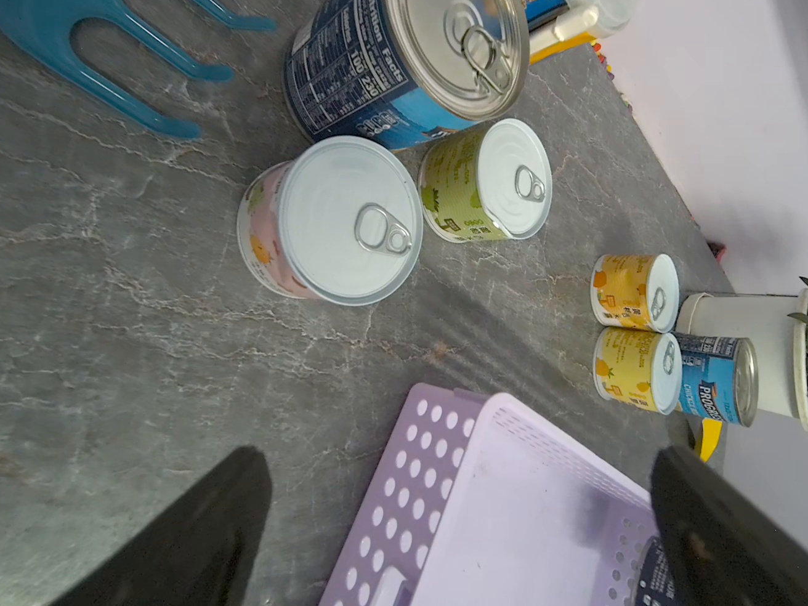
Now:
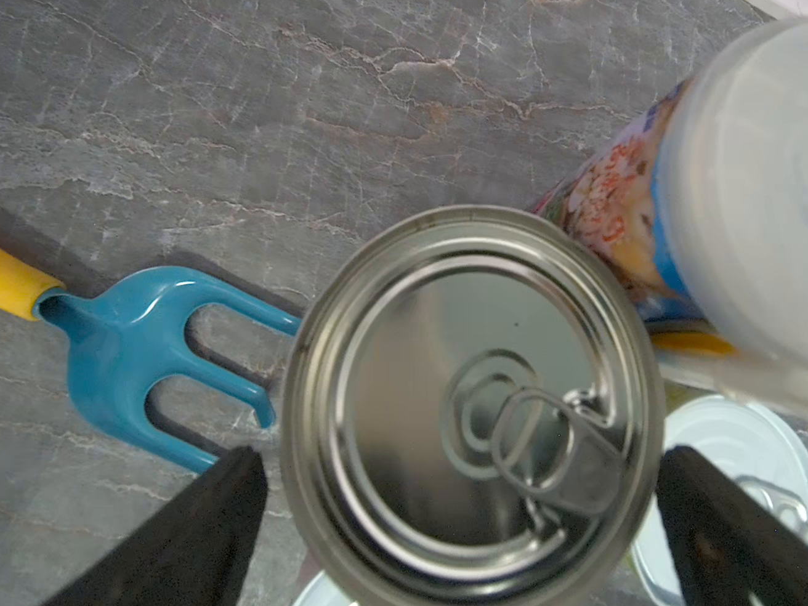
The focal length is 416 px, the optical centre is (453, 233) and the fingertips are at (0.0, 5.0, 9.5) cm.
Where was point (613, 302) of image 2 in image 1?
out of view
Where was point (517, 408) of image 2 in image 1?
[473, 34]
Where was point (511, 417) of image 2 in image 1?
[471, 38]
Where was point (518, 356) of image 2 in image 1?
[475, 10]
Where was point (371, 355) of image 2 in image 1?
out of view
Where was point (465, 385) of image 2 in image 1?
[452, 13]
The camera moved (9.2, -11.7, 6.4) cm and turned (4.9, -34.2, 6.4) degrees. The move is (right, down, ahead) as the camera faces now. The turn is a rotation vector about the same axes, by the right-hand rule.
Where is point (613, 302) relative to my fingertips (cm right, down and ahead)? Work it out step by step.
In image 1: out of view, so can't triangulate
Estimated depth ≈ 9.9 cm
Right of the camera = (x - centre x) · depth / focal length = (613 - 453) · 9.9 / 416 = 3.8 cm
Down from the camera = (y - centre y) · depth / focal length = (302 - 233) · 9.9 / 416 = 1.6 cm
Offset = (right, down, depth) - fingertips = (3.8, 1.6, 9.9) - (0.0, 5.0, 9.5) = (3.8, -3.4, 0.4) cm
Between the fingers? no
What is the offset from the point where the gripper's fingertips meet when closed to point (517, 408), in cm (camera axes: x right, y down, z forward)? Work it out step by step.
In image 1: (473, 34)
Lens distortion: small, but non-square pixels can throw off triangulation
Estimated depth ≈ 9.7 cm
Right of the camera ≈ 1.5 cm
Down from the camera ≈ 3.8 cm
Offset = (right, down, depth) - fingertips = (1.5, 3.8, 9.7) - (0.0, 5.0, 9.5) = (1.5, -1.2, 0.2) cm
Between the fingers? maybe
